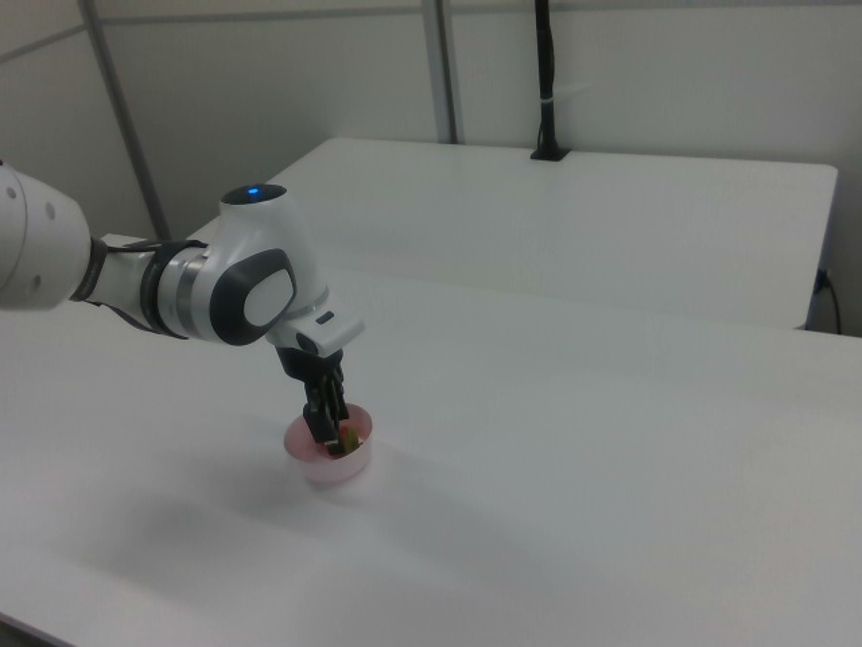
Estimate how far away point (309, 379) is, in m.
0.963
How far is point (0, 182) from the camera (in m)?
0.594
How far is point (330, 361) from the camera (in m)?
0.965
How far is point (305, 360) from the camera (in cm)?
94.8
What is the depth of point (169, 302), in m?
0.824
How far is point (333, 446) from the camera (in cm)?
101.4
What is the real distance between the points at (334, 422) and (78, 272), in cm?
41.5
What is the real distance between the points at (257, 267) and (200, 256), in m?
0.061
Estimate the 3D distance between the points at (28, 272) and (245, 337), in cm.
25.3
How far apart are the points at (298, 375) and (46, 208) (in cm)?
39.6
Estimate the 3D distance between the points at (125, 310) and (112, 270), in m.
0.053
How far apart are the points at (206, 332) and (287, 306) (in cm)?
10.9
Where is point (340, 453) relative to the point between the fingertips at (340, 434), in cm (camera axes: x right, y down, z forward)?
0.5, 1.8, -4.1
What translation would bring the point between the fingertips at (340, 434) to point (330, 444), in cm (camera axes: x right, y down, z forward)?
-0.6, 0.5, -5.1
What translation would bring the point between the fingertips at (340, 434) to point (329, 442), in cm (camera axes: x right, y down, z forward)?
-0.7, 0.3, -5.2
